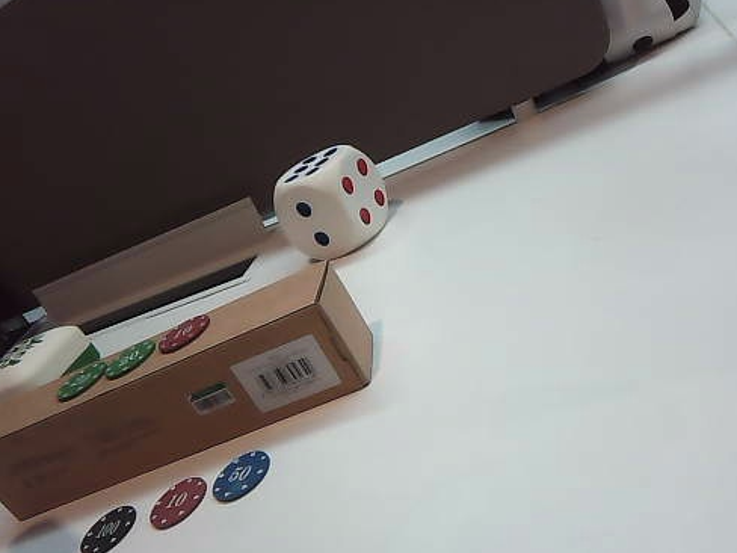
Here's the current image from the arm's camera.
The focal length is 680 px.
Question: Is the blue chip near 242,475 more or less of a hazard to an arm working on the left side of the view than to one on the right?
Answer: More.

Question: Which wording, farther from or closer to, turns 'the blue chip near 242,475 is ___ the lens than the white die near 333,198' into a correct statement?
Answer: Closer to.

